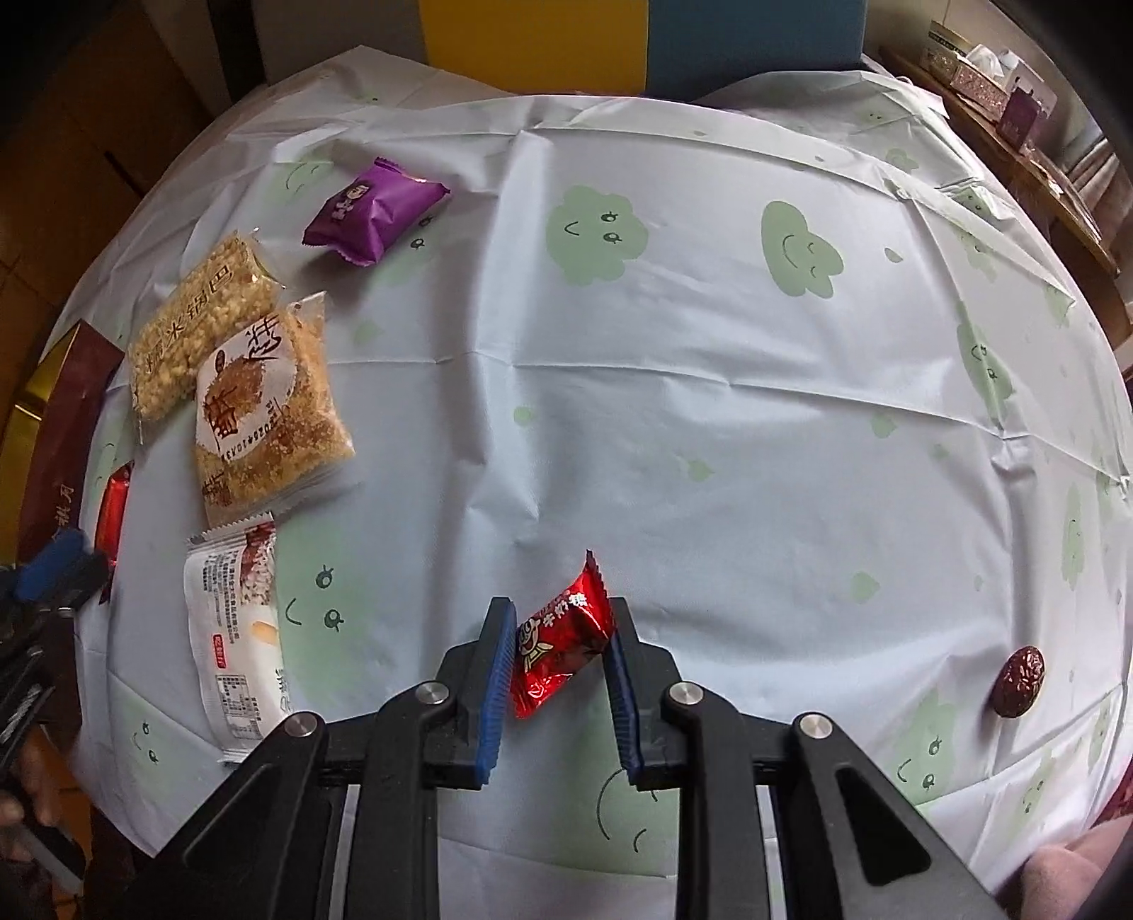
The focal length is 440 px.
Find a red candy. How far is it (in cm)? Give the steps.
Position in the image: (572, 630)
Edge pixels: (533, 615), (586, 663)
Apparent span = √((586 − 533)² + (663 − 615)²) = 72 px
True span ≈ 1.9 cm
Distance = focal length × true span ÷ apparent span = 440 × 1.9 ÷ 72 = 11.6 cm
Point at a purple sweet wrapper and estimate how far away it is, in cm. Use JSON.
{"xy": [372, 212], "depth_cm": 14.6}
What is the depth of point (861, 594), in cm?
11.9
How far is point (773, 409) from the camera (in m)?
0.14
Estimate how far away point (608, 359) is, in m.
0.15
